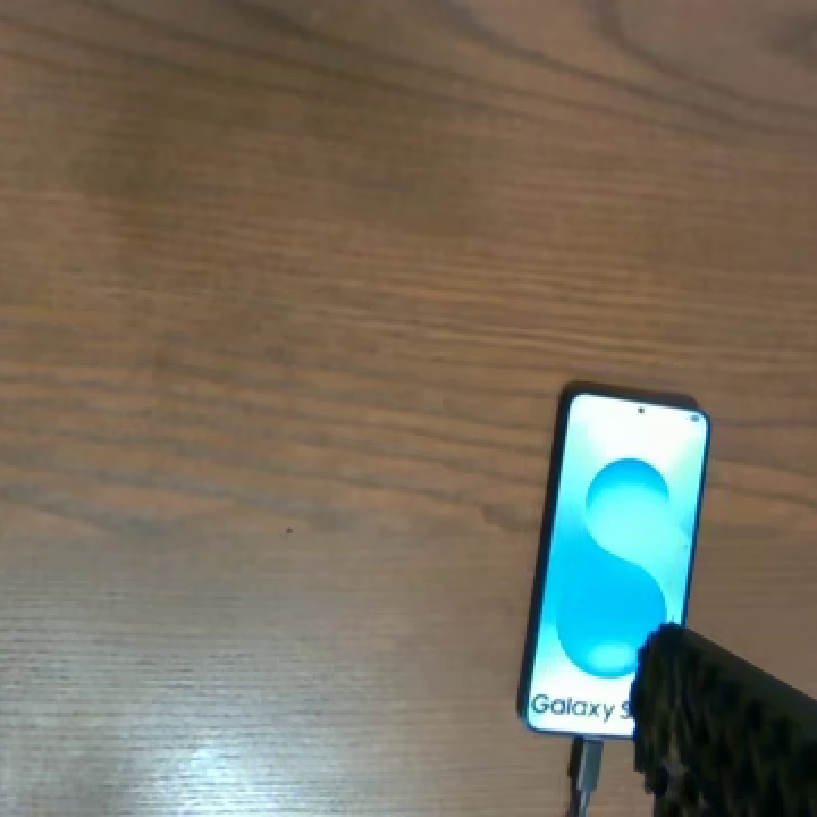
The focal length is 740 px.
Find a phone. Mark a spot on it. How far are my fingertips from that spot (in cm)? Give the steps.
Where the fingertips would meet: pixel (295, 670), depth ≈ 9.5 cm
Phone: pixel (632, 434), depth ≈ 34.2 cm
Ahead = object depth − fingertip depth = 34.2 − 9.5 = 24.7 cm
Right of the fingertips ≈ 15.4 cm
Down from the fingertips ≈ -2.2 cm
Total distance = √(ahead² + right² + down²) = √(24.7² + 15.4² + (-2.2)²) = 29.2 cm
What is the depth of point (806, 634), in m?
0.370
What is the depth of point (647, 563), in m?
0.343
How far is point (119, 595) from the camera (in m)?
0.309
